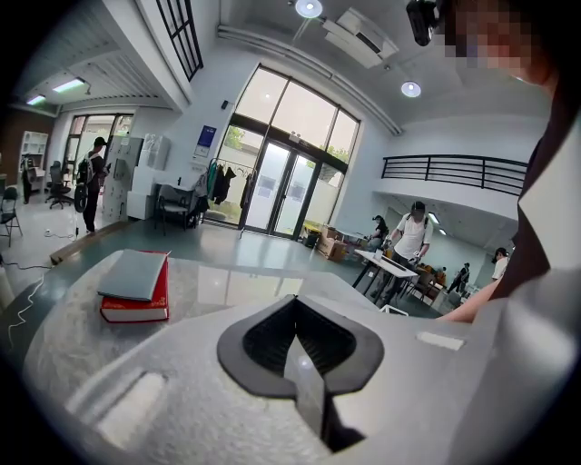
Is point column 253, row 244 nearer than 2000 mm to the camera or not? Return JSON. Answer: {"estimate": false}
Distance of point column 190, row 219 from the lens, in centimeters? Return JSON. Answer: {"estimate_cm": 237.3}
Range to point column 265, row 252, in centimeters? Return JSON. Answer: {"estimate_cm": 263.7}
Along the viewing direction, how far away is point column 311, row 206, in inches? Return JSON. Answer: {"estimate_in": 151.7}
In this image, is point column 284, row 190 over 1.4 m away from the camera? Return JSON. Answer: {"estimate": true}
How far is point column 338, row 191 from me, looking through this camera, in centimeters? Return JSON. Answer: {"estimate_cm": 399.9}
